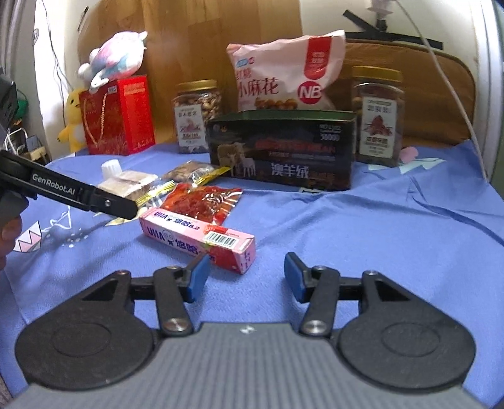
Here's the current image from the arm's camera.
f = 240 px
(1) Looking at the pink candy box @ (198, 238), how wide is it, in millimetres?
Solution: 29 millimetres
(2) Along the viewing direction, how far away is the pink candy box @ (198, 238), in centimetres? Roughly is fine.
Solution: 18 centimetres
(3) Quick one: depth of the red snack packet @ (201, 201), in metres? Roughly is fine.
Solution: 0.26 metres
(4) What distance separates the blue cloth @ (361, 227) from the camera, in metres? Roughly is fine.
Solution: 0.20 metres
